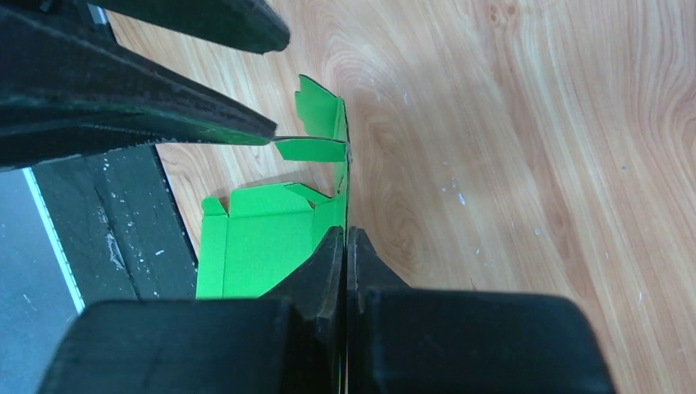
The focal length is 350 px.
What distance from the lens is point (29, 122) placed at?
6.7 centimetres

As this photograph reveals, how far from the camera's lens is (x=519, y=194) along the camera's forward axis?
0.23 m

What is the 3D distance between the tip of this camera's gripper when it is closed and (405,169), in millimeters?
115

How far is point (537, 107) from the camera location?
8.91 inches

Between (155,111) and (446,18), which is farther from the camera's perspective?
(446,18)

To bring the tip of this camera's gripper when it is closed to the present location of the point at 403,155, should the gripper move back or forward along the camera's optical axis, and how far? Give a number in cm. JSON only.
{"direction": "forward", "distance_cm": 9.7}

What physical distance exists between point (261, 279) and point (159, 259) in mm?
96

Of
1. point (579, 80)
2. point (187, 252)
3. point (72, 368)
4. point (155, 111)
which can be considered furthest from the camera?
point (187, 252)

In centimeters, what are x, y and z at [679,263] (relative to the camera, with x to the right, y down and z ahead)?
(21.0, 4.3, 21.9)

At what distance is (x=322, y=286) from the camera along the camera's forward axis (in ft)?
0.28

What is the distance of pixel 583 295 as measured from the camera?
232mm

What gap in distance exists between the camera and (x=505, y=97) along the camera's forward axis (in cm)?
22.9

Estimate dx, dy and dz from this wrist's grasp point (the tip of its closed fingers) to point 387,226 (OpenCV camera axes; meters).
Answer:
(0.037, 0.005, 0.104)

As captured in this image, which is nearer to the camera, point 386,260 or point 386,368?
point 386,368

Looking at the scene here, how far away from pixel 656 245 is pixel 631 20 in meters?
0.14

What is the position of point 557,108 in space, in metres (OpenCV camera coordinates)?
(0.137, -0.055, 0.224)

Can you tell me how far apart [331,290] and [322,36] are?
214 mm

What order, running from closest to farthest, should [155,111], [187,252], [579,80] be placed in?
[155,111] → [579,80] → [187,252]

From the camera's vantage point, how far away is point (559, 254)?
23.2 centimetres

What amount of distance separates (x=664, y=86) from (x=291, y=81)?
0.24 m

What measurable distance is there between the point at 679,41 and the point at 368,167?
200 mm

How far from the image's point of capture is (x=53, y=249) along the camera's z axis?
308mm

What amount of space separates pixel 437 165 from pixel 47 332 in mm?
375

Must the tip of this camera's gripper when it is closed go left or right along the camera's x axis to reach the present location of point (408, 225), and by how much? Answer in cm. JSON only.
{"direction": "right", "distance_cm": 5.1}

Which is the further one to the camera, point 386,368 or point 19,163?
point 19,163

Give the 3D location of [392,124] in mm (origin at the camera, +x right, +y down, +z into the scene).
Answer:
(34, -49, 245)

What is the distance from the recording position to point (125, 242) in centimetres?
29.5
